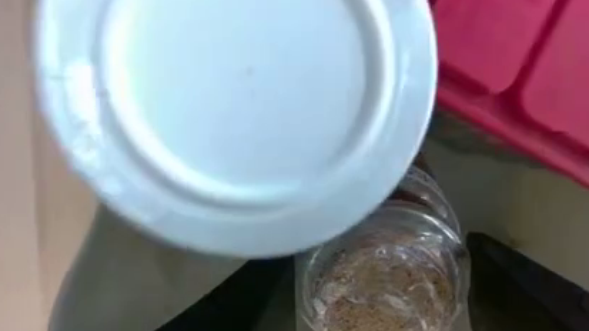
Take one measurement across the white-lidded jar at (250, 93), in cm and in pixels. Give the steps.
Physical size ≈ 4.7 cm
Edge pixels: (39, 93), (435, 93)
Apparent size = 435 - 39 = 396 px
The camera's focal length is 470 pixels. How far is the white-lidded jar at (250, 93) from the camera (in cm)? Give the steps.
Depth = focal length * physical size / apparent size = 470 * 4.7 / 396 = 5.6 cm
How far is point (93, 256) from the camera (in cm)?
15.8
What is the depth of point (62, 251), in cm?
15.7
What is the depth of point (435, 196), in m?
0.104
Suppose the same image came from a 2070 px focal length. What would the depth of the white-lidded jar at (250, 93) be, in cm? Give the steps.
Depth = focal length * physical size / apparent size = 2070 * 4.7 / 396 = 24.6 cm
